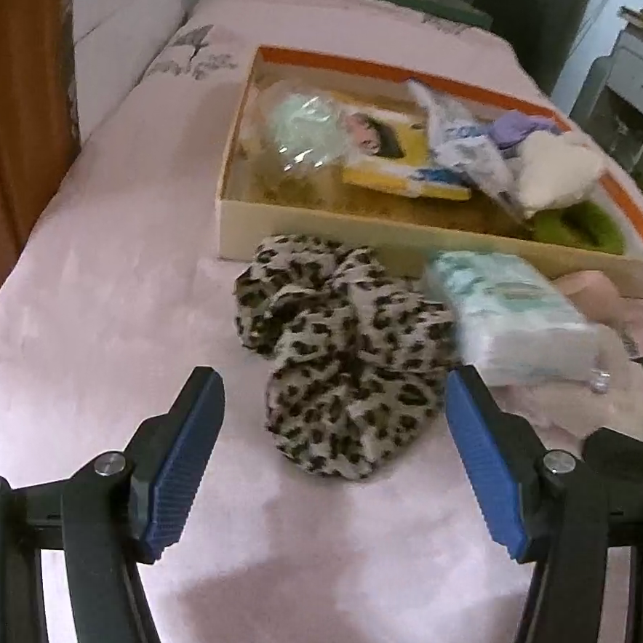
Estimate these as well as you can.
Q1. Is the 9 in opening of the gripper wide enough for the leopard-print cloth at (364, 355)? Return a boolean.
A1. true

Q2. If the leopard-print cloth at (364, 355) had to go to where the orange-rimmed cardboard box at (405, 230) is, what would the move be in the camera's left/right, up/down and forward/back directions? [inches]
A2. right: 0.8 in, up: 1.9 in, forward: 1.7 in

